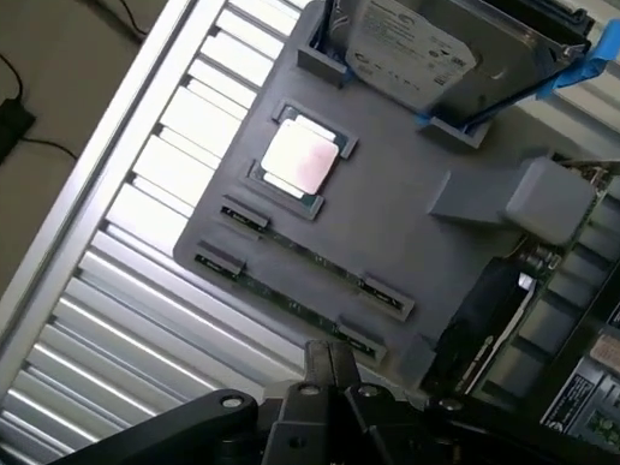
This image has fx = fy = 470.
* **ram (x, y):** column 308, row 256
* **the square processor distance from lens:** 31.1 cm.
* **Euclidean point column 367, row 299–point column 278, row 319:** 6.8 cm.
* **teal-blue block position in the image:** Not in frame.
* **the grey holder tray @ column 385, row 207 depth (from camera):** 32.8 cm.
